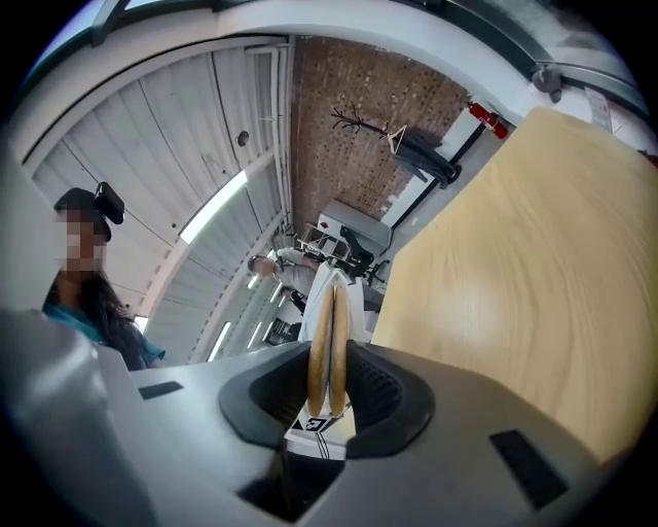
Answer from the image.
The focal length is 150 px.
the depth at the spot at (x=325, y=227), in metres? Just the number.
3.15
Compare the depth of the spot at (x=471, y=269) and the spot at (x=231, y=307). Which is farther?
spot at (x=231, y=307)
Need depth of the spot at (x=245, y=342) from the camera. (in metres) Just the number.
4.05
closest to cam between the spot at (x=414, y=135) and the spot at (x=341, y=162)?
spot at (x=414, y=135)
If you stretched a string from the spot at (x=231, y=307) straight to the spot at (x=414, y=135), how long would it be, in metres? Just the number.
4.97
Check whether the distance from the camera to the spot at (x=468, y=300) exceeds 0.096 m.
yes
